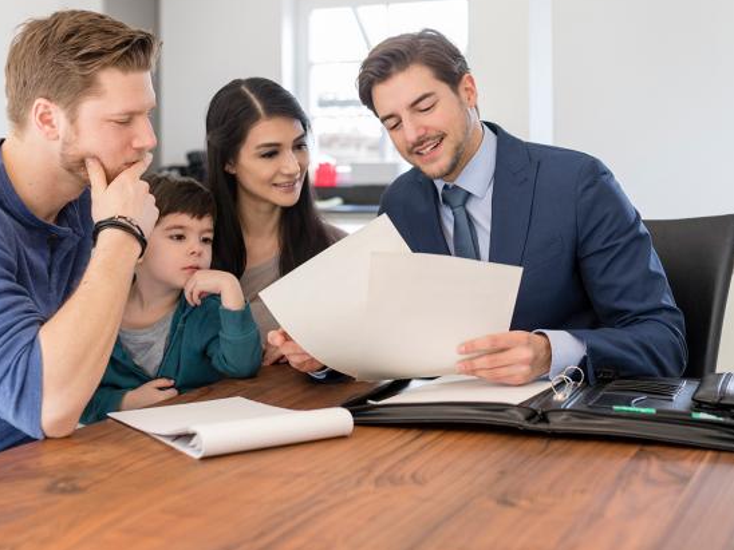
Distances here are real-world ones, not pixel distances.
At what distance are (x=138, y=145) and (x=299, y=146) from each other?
763mm

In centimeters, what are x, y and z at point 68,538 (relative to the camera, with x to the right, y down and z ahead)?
(-26, 23, 85)

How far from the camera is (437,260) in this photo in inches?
49.5

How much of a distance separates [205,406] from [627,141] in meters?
3.81

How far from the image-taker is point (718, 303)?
185 cm

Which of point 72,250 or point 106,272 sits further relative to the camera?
point 72,250

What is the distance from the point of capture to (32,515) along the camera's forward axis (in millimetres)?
911

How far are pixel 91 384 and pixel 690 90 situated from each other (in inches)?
159

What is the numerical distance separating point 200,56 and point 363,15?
3.38 ft

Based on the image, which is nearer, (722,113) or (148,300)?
(148,300)

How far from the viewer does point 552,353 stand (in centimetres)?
144

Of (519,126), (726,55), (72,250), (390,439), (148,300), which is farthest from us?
(726,55)

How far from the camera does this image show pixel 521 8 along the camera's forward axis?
2.79 meters

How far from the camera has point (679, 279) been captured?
1911 millimetres

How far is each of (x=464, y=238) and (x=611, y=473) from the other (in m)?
0.91

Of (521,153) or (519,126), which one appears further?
(519,126)

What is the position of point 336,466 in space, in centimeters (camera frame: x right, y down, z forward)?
(-3, 21, 109)

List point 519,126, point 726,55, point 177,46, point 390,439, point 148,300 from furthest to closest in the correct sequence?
point 177,46 > point 726,55 > point 519,126 > point 148,300 > point 390,439

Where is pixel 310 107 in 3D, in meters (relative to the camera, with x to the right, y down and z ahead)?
(-0.34, -1.00, 5.98)

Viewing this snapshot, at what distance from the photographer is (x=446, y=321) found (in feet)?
4.33

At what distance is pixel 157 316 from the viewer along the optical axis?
1.85m

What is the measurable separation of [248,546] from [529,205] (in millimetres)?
1136

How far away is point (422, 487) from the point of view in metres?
1.01
